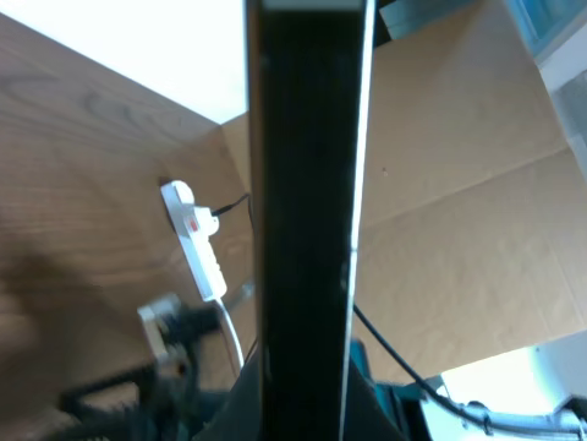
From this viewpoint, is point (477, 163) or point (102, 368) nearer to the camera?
point (102, 368)

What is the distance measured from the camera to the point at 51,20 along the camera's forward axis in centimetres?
50.5

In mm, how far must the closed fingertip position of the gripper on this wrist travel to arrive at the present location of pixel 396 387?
290

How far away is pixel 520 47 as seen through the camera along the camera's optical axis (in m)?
0.906

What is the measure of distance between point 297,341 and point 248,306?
0.780 meters

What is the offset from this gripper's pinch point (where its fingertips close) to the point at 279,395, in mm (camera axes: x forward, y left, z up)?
(-36, 3, 8)

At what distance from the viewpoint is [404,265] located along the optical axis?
0.992 meters

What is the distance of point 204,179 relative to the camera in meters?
0.857

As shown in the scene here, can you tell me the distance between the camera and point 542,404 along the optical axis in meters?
3.221

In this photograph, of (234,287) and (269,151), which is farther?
(234,287)

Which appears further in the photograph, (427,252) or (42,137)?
(427,252)

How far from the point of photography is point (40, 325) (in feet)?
1.194

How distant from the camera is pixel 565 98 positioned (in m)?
2.936

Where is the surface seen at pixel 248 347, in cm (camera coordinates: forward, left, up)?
(74.5, 8.3, -23.7)

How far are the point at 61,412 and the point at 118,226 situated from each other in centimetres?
23.6

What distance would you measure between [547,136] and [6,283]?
103.8 centimetres

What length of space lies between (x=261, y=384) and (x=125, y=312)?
1.524 ft

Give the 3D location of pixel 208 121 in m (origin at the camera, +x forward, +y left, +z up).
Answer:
(1.023, 0.217, 0.252)

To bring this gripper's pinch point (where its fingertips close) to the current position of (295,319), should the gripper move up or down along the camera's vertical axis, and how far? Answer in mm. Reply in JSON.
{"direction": "up", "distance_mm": 20}

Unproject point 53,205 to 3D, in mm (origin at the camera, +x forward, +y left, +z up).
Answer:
(432, 259, 17)

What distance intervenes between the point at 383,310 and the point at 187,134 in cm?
63.7

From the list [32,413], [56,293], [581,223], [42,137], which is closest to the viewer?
[32,413]

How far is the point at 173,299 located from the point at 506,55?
2.968ft

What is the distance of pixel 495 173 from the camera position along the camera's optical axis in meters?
0.933

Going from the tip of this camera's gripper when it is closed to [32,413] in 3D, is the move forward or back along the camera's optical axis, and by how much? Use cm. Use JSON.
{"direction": "forward", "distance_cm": 23.1}

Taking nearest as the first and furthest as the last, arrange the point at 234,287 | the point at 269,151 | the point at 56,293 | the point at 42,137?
the point at 269,151 → the point at 56,293 → the point at 42,137 → the point at 234,287

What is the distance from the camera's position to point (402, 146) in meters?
0.982
